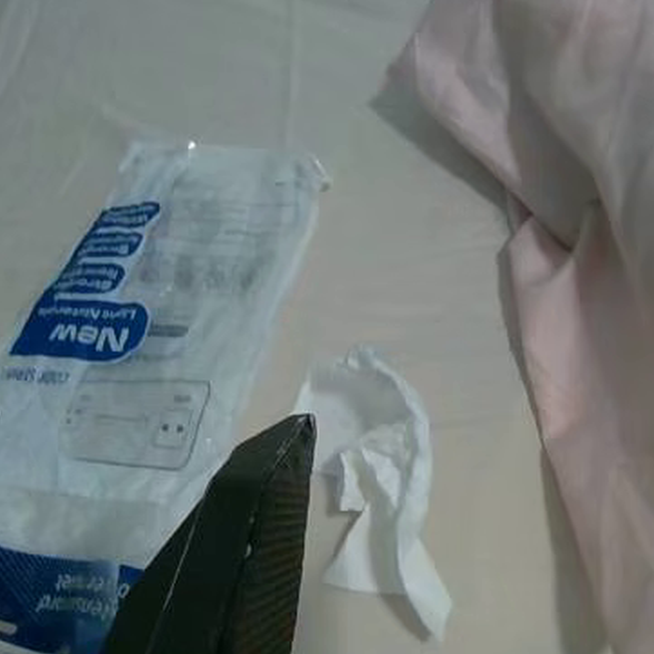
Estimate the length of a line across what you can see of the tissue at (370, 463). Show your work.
Real span ~ 11.9 cm
Opposite edges: (351, 353), (394, 601)
Span in the image = sqrt((394 - 351)**2 + (601 - 353)**2) = 252 px
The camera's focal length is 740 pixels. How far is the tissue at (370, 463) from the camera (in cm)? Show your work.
Distance = focal length * real span / span in the image = 740 * 11.9 / 252 = 34.9 cm
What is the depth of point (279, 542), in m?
0.092
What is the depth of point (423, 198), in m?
0.474
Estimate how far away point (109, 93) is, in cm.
58.0
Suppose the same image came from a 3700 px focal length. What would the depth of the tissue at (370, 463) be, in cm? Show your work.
Distance = focal length * real span / span in the image = 3700 * 11.9 / 252 = 174.7 cm
